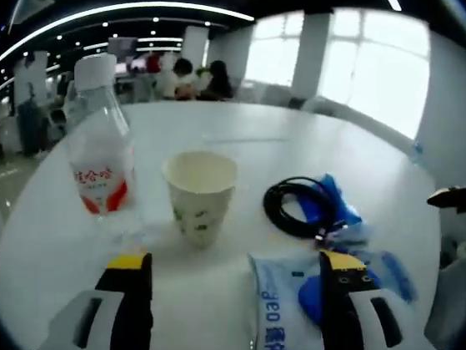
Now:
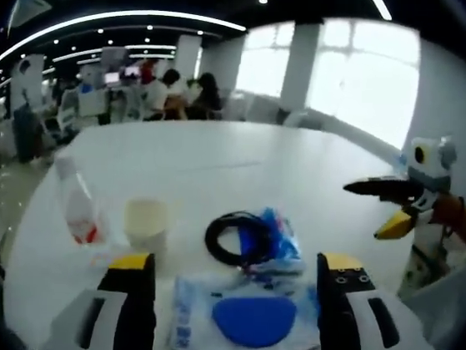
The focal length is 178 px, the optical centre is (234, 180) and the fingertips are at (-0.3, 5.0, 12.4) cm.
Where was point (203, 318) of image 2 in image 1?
[291, 308]
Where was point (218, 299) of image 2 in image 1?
[302, 279]
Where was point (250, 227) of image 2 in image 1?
[311, 194]
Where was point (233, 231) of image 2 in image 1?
[293, 199]
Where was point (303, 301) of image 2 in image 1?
[381, 270]
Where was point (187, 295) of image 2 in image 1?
[268, 278]
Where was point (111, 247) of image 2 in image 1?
[141, 226]
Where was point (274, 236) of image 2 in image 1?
[337, 203]
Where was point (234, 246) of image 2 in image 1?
[300, 214]
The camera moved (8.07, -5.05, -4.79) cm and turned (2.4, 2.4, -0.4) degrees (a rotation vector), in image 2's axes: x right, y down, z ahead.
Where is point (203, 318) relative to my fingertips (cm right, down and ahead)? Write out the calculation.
Same point in image 1: (291, 308)
Lens distortion: too large to triangulate
Estimated depth ~ 16.2 cm
Right of the camera ~ -3.7 cm
Down from the camera ~ 16.4 cm
From the fingertips = (right, down, depth) - fingertips = (-3.7, 16.4, 16.2) - (-0.3, 5.0, 12.4) = (-3.4, 11.4, 3.8) cm
Would closing now pinch that exact spot? no
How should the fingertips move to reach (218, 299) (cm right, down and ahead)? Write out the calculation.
Same point in image 1: (302, 279)
Lens distortion: too large to triangulate
Estimated depth ~ 19.3 cm
Right of the camera ~ -2.1 cm
Down from the camera ~ 15.4 cm
From the fingertips = (right, down, depth) - fingertips = (-2.1, 15.4, 19.3) - (-0.3, 5.0, 12.4) = (-1.8, 10.4, 6.9) cm
Would closing now pinch that exact spot? no
